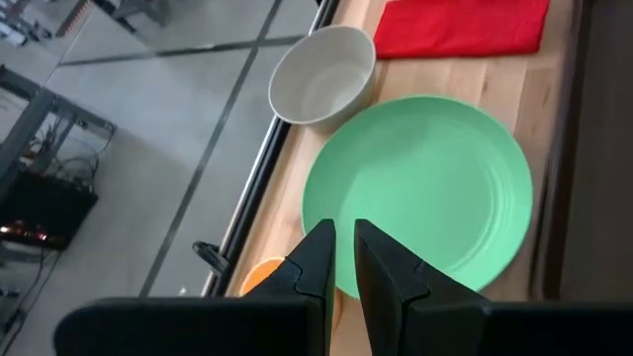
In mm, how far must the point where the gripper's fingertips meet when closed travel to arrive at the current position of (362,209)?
305

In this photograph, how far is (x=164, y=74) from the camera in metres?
2.683

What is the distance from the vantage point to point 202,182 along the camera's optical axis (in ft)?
6.284

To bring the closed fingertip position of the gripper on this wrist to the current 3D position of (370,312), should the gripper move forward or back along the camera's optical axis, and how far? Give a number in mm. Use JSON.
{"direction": "back", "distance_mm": 24}

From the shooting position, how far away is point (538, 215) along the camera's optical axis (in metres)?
0.315

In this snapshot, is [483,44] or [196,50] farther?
[196,50]

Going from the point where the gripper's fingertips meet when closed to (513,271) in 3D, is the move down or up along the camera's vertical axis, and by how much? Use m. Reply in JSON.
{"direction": "down", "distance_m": 0.069}

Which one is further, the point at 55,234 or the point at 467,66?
the point at 55,234

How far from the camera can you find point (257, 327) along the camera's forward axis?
0.035 metres

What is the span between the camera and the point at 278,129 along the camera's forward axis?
519 mm

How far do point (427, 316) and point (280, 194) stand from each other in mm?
440

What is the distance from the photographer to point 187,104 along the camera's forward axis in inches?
91.58

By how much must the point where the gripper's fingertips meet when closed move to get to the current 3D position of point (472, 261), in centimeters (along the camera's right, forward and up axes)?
(14.4, 21.0, -6.2)

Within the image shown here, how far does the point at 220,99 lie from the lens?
7.084 feet

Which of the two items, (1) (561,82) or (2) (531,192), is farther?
(1) (561,82)

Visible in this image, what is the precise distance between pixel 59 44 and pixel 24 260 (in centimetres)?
293.4

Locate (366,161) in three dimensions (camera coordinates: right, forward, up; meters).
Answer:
(0.064, 0.435, 0.026)

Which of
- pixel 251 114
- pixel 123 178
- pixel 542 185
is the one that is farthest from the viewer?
pixel 123 178

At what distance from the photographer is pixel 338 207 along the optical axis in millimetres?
422

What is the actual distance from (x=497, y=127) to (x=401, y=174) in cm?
12.1

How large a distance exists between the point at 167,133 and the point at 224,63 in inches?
25.60

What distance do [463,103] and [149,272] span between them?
196.4 centimetres

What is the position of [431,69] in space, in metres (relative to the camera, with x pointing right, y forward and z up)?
(0.158, 0.446, 0.155)

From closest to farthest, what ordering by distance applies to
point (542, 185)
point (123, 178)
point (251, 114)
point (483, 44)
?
point (542, 185) < point (483, 44) < point (251, 114) < point (123, 178)

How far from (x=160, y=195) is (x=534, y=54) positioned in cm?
213.2

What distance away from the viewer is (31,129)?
2350mm

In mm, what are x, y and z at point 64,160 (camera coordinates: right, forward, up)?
(-2143, 2672, 167)
